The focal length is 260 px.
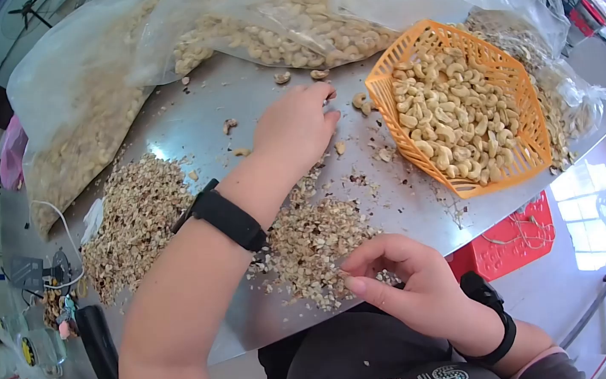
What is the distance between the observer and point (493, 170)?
0.260m

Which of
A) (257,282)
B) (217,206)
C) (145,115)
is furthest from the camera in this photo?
(145,115)

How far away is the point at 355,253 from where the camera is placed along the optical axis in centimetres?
19.6

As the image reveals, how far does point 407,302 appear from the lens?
17.1 cm

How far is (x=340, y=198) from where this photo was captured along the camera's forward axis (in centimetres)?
29.5

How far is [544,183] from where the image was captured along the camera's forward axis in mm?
267

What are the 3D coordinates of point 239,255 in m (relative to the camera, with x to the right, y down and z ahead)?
(-0.050, 0.050, 0.196)

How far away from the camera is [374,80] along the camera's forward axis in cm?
27.0

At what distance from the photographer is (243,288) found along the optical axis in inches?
11.37

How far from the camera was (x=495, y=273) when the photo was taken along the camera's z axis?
44.7 centimetres

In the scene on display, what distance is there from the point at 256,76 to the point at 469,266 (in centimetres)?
54.8

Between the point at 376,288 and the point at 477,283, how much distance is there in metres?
0.146

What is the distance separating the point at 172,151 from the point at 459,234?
396 mm

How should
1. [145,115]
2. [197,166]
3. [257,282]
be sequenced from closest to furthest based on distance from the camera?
[257,282]
[197,166]
[145,115]

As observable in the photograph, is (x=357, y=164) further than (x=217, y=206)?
Yes

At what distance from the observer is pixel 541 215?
17.34 inches

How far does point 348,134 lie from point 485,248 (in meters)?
0.400

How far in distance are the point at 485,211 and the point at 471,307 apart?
0.501ft

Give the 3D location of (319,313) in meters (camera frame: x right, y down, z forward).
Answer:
(0.016, 0.137, 0.270)

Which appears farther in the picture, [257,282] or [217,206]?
[257,282]

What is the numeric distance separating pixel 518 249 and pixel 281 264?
0.534 meters

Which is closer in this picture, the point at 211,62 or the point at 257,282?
the point at 257,282

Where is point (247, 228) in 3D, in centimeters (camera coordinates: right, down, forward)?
(-4.2, 2.9, 19.3)
